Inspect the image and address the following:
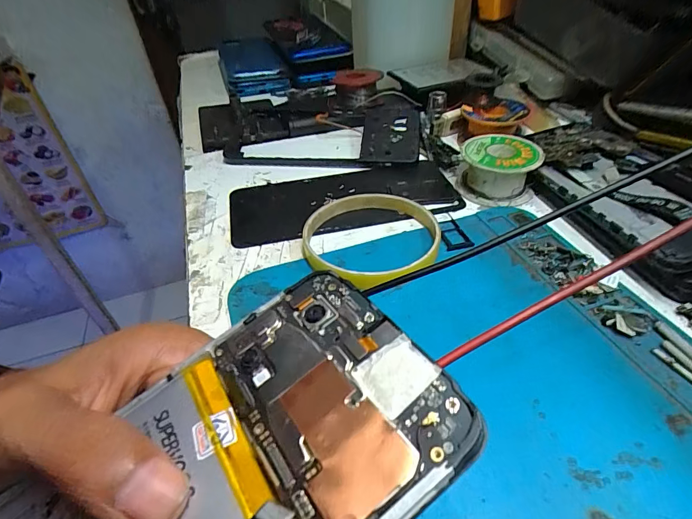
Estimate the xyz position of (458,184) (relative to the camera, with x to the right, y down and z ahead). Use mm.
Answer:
(82, -55, 298)

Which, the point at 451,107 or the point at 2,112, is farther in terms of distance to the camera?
the point at 2,112

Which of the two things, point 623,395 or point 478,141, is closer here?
point 623,395

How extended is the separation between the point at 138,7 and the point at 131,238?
74.6 cm

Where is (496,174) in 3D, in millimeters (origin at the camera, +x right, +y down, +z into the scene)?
(97, -55, 263)

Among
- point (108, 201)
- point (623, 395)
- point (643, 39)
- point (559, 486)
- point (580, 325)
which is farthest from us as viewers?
point (108, 201)

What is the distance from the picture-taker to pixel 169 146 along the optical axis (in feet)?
4.498

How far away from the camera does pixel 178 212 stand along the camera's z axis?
1474mm

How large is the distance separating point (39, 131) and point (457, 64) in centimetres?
127.8

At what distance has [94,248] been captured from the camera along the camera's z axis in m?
1.438

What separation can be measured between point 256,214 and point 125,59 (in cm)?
122.1

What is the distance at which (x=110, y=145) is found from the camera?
4.316ft

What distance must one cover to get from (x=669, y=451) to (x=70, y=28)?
4.965ft

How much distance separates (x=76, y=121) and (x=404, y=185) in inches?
53.13

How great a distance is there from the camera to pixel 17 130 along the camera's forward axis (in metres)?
1.155

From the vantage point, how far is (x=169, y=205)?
1.454 metres

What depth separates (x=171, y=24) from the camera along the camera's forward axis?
50.18 inches

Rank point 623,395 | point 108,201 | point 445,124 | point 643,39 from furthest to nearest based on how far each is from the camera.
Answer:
point 108,201
point 445,124
point 643,39
point 623,395

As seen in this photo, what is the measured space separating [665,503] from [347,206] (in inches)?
8.34

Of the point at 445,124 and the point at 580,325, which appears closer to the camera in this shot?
the point at 580,325

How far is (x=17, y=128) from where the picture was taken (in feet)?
3.788

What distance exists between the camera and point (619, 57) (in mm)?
297

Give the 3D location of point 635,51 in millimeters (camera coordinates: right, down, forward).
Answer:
(203, -146, 286)
